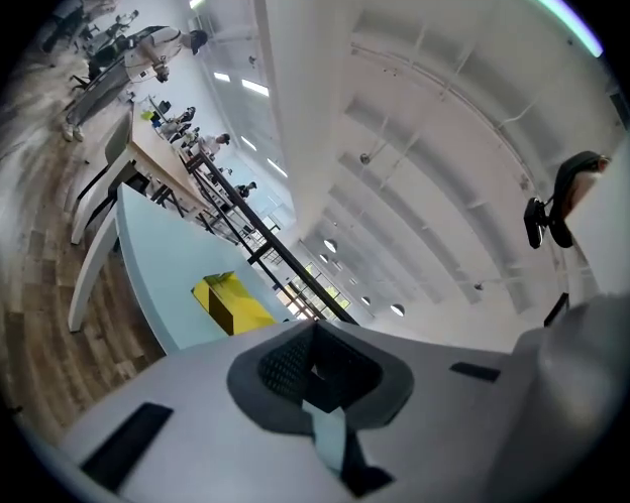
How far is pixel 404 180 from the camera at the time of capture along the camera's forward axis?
2.790m

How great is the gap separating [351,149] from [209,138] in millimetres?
3136

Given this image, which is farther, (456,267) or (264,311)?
(456,267)

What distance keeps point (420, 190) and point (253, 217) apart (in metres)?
3.186

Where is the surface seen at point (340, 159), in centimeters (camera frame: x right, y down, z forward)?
(67.4, -240.7, 358.6)

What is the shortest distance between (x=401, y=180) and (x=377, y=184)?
0.674m

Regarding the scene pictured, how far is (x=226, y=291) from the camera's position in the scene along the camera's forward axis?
454 millimetres

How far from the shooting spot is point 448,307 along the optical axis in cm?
384.0

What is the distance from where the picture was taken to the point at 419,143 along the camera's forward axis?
6.130 ft

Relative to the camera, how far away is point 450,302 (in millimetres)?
3672

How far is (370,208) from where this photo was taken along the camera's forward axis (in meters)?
4.160

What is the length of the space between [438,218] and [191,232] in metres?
3.931

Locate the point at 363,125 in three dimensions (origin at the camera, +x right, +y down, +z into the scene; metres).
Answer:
(0.874, -2.252, 2.172)

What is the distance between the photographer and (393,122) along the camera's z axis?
1.903 meters

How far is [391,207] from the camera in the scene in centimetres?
337.7

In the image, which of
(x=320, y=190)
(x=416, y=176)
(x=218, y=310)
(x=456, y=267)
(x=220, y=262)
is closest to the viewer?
(x=218, y=310)

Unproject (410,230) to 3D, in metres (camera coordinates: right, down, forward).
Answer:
(2.456, -0.541, 3.526)

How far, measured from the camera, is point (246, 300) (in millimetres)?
491

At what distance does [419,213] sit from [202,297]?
3.994 metres

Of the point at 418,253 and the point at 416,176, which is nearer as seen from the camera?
the point at 416,176

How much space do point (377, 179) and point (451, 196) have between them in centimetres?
178.0

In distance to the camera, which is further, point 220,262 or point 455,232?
point 455,232

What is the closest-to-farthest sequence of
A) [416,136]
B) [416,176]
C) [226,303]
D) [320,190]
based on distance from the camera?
1. [226,303]
2. [416,136]
3. [416,176]
4. [320,190]
